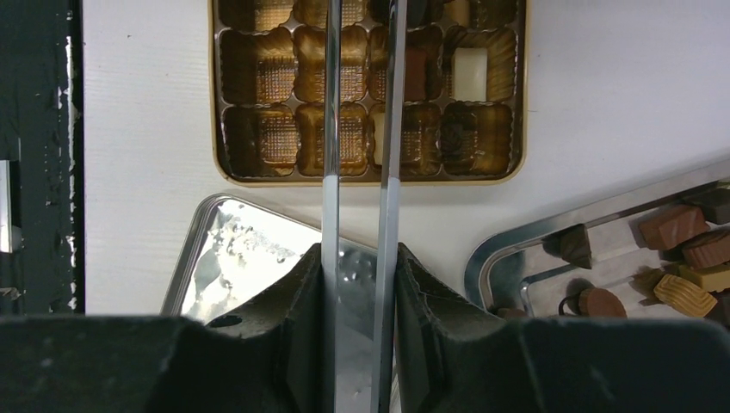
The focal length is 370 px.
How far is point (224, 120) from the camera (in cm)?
21.7
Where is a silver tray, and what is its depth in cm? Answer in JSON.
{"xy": [521, 277], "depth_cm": 27.5}
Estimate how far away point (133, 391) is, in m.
0.030
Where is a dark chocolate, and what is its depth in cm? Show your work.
Location: (573, 241)
Endpoints: (574, 227), (576, 265)
Size in the image = √((576 − 574)² + (265 − 227)²) = 38 px
True size ≈ 2.6 cm
Distance from the camera = focal length × true size / size in the image = 370 × 2.6 / 38 = 25.3 cm
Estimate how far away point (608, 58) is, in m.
0.259
